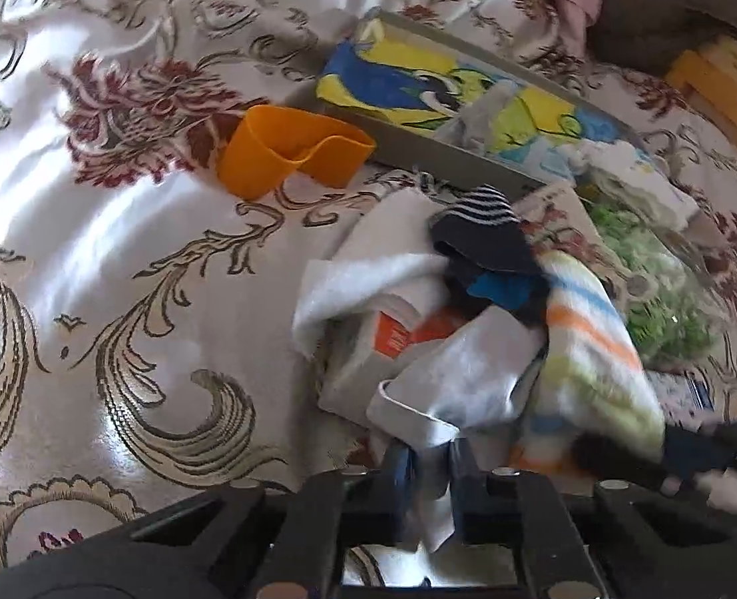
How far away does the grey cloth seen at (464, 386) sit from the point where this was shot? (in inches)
6.0 in
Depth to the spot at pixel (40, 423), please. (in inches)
5.5 in
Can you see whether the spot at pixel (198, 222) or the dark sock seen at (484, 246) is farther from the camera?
the spot at pixel (198, 222)
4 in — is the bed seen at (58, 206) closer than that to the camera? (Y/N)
N
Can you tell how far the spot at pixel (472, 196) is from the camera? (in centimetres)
22.6 cm
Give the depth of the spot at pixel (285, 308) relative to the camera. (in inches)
8.5 in
